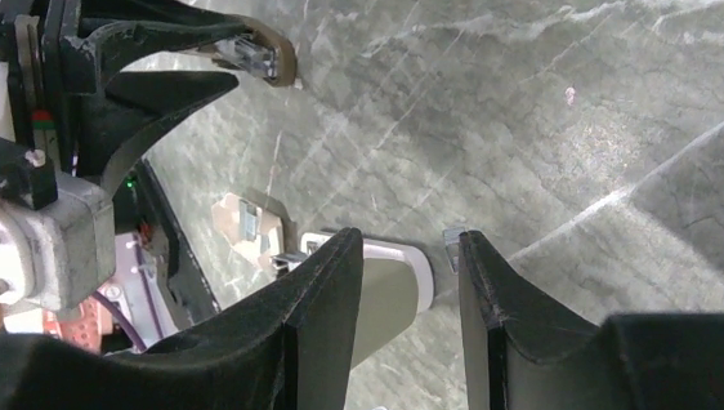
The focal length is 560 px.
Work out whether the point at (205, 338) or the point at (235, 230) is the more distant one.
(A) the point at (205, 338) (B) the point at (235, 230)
(B) the point at (235, 230)
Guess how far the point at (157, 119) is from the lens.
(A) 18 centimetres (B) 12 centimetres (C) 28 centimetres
(C) 28 centimetres
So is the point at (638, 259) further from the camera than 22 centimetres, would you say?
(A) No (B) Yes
(A) No
